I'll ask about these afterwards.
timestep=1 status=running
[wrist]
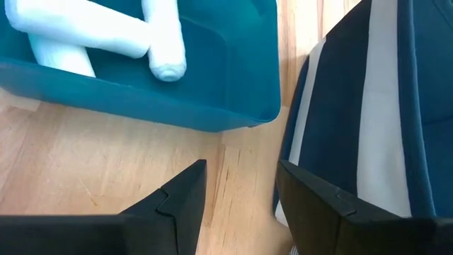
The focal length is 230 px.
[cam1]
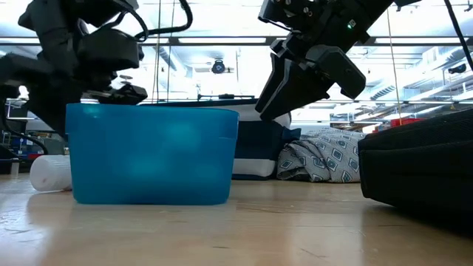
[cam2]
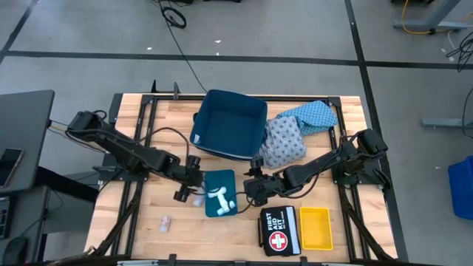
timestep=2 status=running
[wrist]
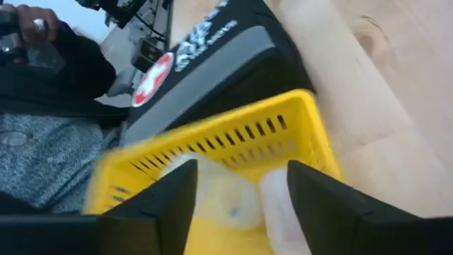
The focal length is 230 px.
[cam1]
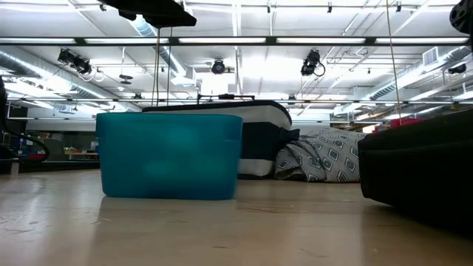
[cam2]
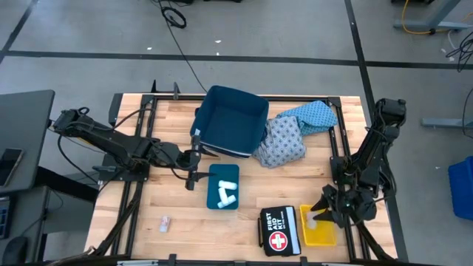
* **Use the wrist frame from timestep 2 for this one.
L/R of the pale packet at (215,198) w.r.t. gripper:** Left
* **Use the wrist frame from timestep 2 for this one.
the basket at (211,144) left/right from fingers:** Left: 2.0 centimetres
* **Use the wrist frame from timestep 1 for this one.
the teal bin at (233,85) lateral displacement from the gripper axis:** Left: 0.2 centimetres
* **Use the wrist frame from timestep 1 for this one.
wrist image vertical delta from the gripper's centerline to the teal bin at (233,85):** Up: 1.6 centimetres
